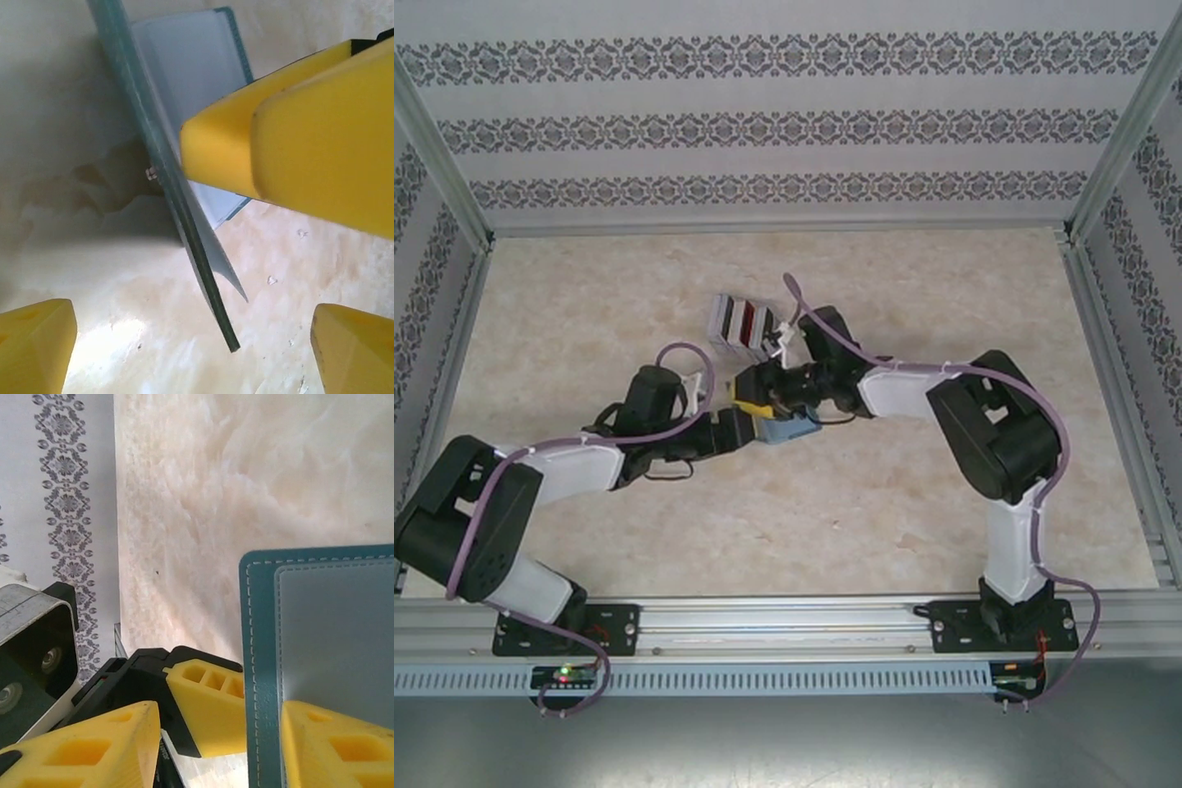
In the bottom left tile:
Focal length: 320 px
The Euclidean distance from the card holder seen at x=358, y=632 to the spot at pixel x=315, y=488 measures 3.2 inches.
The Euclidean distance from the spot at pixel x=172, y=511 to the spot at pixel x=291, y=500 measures 6.6 inches.
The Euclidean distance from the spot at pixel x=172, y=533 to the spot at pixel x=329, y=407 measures 7.9 inches.
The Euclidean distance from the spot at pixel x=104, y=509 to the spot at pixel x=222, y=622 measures 16.6 inches.
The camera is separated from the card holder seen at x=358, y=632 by 3.3 inches.
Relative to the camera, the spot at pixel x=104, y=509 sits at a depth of 22.8 inches.
